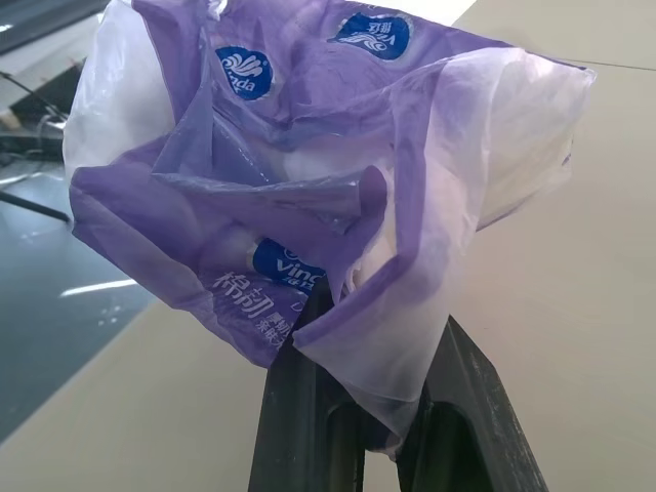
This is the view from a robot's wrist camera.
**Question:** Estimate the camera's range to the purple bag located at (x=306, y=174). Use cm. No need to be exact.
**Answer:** 9 cm

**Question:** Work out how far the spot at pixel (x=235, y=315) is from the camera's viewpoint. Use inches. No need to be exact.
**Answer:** 4 in

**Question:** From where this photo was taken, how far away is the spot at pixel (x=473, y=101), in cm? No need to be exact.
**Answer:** 6 cm

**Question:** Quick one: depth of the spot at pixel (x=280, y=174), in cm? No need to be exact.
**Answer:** 9 cm

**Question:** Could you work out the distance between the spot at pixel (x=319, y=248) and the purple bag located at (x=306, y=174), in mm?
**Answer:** 16 mm

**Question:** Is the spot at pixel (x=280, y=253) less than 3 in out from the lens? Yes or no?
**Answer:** no

